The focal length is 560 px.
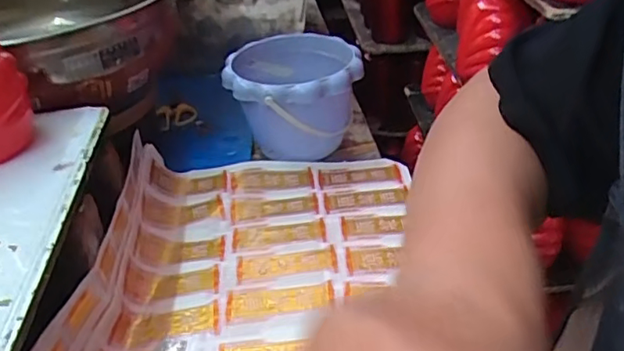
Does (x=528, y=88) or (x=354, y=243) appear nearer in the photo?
(x=528, y=88)

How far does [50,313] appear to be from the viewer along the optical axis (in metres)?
0.373

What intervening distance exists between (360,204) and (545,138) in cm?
30.9

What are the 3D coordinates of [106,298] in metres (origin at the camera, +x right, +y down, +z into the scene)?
(-0.167, 0.099, 0.457)

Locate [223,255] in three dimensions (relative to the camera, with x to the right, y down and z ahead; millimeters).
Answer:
(-87, 79, 553)

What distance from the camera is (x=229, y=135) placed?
2.472 feet

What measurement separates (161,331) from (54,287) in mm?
121

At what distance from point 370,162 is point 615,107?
41.1 cm

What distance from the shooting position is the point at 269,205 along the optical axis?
620 millimetres

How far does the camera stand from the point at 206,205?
62.2 centimetres

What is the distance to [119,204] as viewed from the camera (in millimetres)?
512

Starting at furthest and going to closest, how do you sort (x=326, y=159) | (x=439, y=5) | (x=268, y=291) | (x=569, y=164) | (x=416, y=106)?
(x=416, y=106)
(x=439, y=5)
(x=326, y=159)
(x=268, y=291)
(x=569, y=164)

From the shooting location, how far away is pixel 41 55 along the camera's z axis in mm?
506

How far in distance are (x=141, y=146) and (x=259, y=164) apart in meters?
0.140

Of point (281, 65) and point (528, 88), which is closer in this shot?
point (528, 88)

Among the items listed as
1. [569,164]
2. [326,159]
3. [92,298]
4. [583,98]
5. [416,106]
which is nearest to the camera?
[583,98]

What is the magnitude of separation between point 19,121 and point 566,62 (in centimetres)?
40.8

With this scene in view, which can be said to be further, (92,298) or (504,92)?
(92,298)

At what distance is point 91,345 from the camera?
43.0 cm

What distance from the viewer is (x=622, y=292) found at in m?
0.225

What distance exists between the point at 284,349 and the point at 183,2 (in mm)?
614

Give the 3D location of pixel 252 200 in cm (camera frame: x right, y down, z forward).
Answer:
(-6.6, 2.8, 62.6)

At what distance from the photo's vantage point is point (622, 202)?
23.3cm
